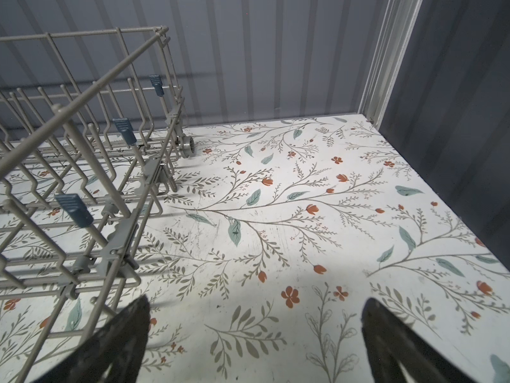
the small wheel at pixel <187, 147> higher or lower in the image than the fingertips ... higher
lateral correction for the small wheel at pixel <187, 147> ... 11.0 cm left
